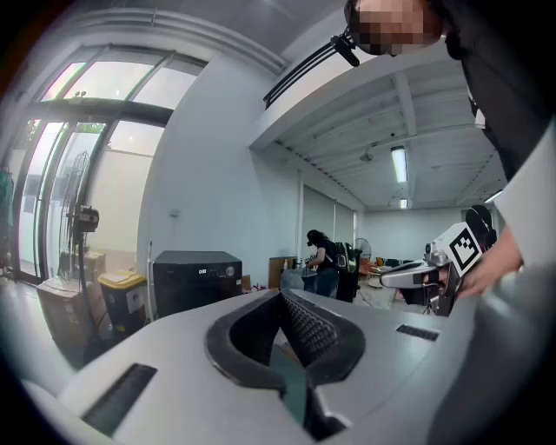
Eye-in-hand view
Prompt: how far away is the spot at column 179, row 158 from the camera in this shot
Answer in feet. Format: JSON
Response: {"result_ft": 4.1}

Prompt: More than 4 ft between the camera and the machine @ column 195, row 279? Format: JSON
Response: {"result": false}

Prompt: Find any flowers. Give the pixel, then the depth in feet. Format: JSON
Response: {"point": null, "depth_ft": null}

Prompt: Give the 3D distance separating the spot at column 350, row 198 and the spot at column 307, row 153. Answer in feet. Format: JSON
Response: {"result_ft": 8.6}

